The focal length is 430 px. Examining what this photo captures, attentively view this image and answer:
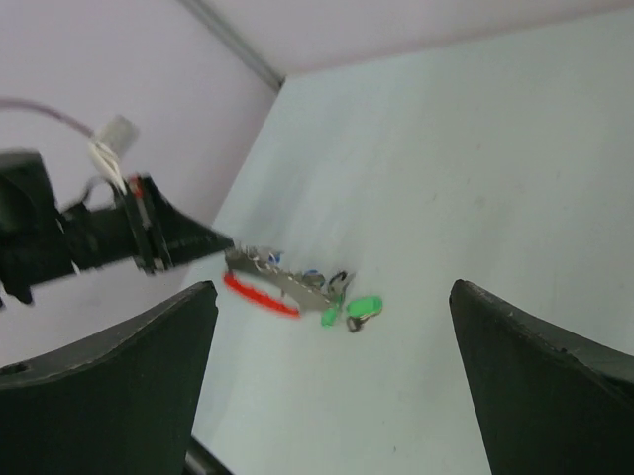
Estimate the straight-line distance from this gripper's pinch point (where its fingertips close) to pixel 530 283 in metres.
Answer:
0.351

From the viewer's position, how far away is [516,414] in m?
0.094

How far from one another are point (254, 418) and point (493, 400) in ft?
1.771

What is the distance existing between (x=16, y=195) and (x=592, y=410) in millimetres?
421

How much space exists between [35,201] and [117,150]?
0.289 feet

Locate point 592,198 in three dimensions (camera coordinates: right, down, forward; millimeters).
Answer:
(284, -40, 423)

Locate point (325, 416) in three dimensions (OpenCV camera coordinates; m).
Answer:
(0.011, 0.217, 0.515)

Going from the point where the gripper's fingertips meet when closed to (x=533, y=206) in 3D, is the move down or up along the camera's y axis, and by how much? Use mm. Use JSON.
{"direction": "up", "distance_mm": 52}

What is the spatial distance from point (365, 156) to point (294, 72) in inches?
14.03

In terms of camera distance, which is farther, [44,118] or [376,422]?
[44,118]

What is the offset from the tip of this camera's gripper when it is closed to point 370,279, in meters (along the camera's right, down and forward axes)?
(0.066, 0.038, 0.414)

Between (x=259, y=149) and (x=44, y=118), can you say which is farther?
(x=259, y=149)

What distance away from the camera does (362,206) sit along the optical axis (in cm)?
63.7

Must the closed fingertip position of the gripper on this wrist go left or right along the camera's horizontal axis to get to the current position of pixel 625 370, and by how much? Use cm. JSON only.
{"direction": "right", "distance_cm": 4.5}

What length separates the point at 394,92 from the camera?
70.7 centimetres

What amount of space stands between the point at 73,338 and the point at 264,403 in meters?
0.433

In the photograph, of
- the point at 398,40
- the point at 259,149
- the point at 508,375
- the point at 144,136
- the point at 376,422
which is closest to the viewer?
the point at 508,375

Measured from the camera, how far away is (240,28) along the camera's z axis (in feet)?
2.840

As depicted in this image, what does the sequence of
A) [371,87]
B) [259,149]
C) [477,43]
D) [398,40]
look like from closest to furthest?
1. [477,43]
2. [398,40]
3. [371,87]
4. [259,149]

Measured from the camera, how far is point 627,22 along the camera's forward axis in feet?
1.596

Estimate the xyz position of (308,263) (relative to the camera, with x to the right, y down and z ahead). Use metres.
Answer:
(-0.012, 0.040, 0.657)

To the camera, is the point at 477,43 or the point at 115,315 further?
the point at 115,315

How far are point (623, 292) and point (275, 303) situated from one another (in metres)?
0.399

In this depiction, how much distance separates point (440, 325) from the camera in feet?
1.545

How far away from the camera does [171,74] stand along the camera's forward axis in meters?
0.853

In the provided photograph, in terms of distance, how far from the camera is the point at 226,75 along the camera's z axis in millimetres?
930

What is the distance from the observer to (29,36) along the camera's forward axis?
27.38 inches
